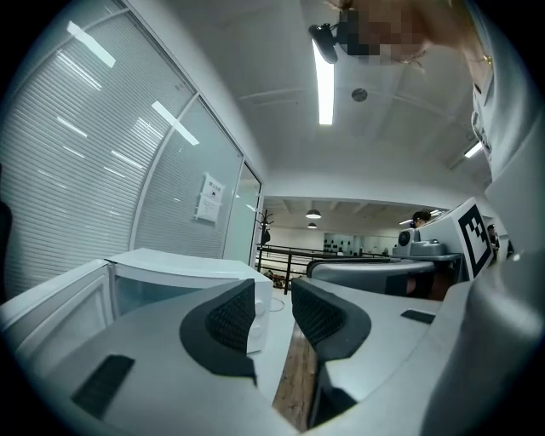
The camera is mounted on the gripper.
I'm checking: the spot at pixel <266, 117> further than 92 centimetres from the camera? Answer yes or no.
Yes
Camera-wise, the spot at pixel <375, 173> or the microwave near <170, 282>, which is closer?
That's the microwave near <170, 282>.
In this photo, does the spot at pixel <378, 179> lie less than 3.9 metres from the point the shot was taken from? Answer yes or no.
Yes
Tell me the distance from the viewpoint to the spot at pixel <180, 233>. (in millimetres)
952 millimetres, roughly.
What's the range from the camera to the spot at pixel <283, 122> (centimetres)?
Maybe 227.0 centimetres.
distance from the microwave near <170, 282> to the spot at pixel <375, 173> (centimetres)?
Looks like 324.7 centimetres.
